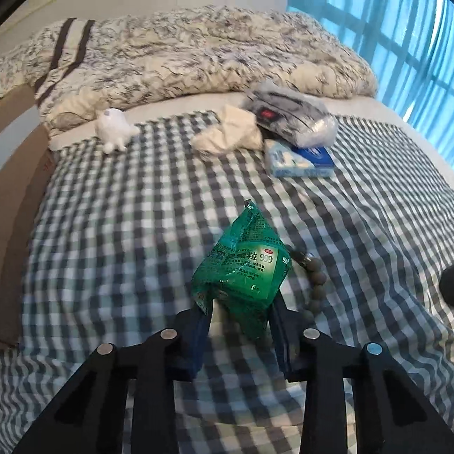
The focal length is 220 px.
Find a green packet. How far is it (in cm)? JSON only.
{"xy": [247, 265], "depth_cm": 10.4}
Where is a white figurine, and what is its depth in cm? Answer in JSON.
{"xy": [113, 130], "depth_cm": 22.0}
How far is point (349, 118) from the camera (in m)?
0.332
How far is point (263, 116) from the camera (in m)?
0.231
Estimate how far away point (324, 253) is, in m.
0.172
